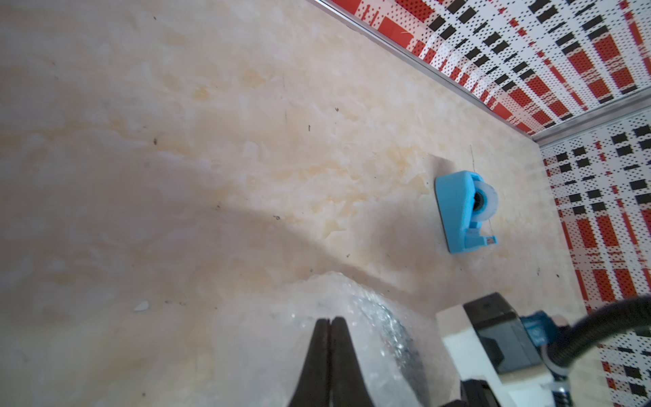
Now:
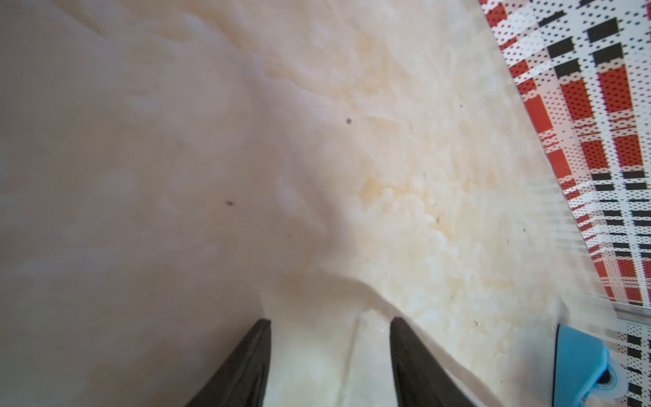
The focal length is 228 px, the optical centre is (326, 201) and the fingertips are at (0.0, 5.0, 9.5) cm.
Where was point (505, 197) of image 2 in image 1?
[286, 88]
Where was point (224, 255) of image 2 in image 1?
out of view
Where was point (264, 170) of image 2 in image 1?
out of view
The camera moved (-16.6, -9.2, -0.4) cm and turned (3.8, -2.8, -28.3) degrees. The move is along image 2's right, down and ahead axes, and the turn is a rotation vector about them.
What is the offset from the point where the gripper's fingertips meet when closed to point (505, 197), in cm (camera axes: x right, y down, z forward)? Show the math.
Match in image 1: (286, 88)
Lens distortion: small
Corrected for the turn = (286, 88) rotated by (-3.8, 2.8, 28.3) degrees = (351, 103)
Shift in x = 351 - 505 = -154 px
Pixels from centre = 351 - 326 = 25 px
Depth = (focal length · move right - pixels from centre · move ahead) / shift = (228 · (-16.6) - 25 · (-0.4)) / (-154) = (-3784.8 - (-10)) / (-154) = -3774.8 / (-154) = 24.5 cm
Right of the camera = (x - centre x) · depth / focal length = (505 - 326) · 24.5 / 228 = 19.2 cm
Down from the camera = (y - centre y) · depth / focal length = (197 - 201) · 24.5 / 228 = -0.4 cm
From the fingertips = (right, down, depth) - fingertips = (19.2, -0.4, 24.5) - (0.0, 5.0, 9.5) = (19.2, -5.4, 15.0) cm
Between the fingers? no
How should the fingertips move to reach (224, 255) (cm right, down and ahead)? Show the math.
Match in image 1: out of view, so can't triangulate
Estimated depth ≈ 9.0 cm
Right of the camera = (x - centre x) · depth / focal length = (224 - 326) · 9.0 / 228 = -4.0 cm
Down from the camera = (y - centre y) · depth / focal length = (255 - 201) · 9.0 / 228 = 2.1 cm
From the fingertips = (right, down, depth) - fingertips = (-4.0, 2.1, 9.0) - (0.0, 5.0, 9.5) = (-4.0, -2.9, -0.5) cm
Between the fingers? no
